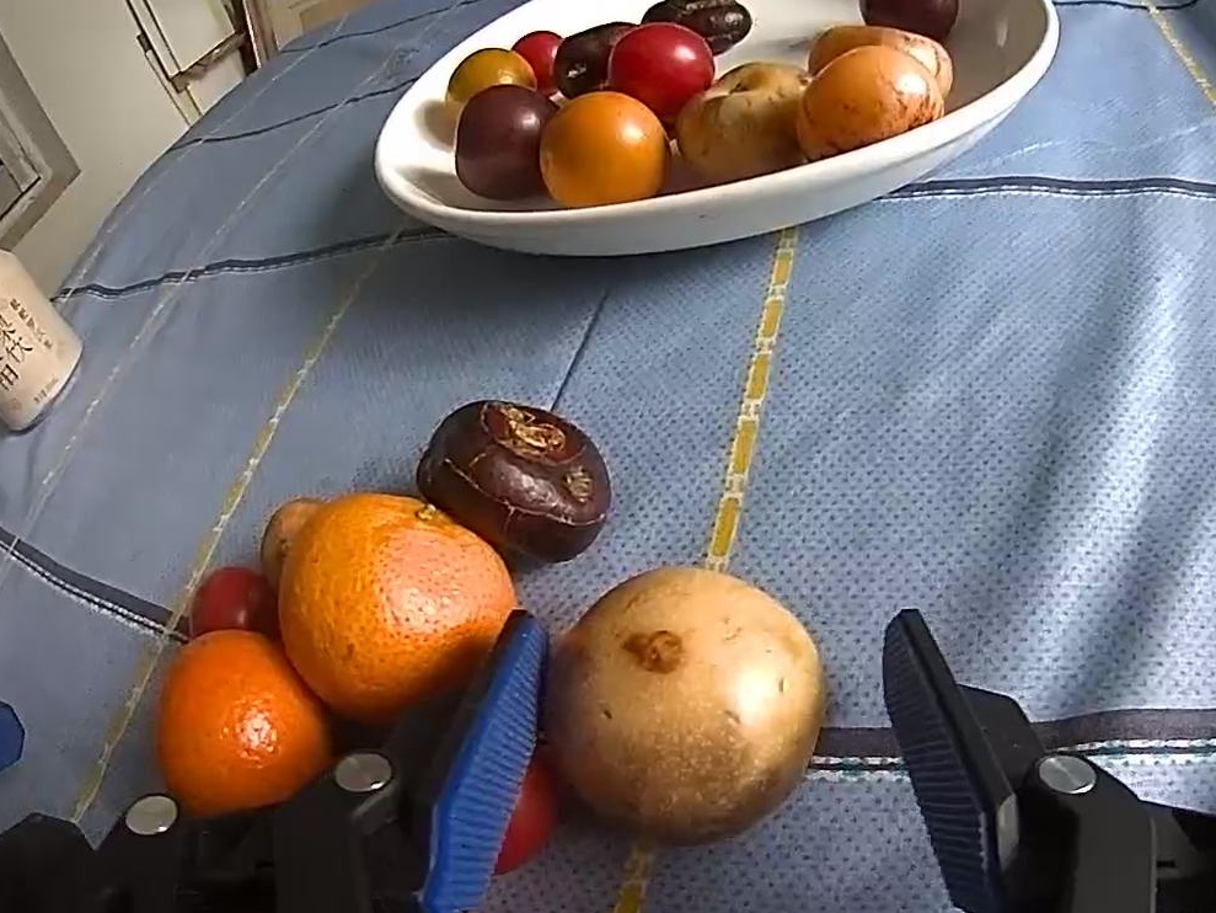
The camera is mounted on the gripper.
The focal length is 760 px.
1. Quick one: is the dark brown fruit located at (513, 470) under 9 cm wide? Write 1 for yes and 0 for no.
1
2. Please report the distance between the lens and the red fruit located at (663, 65).
20.6 cm
3. Seen from the camera, which is farther off, the dark brown fruit located at (513, 470) or the golden-brown round fruit located at (601, 154)?
the golden-brown round fruit
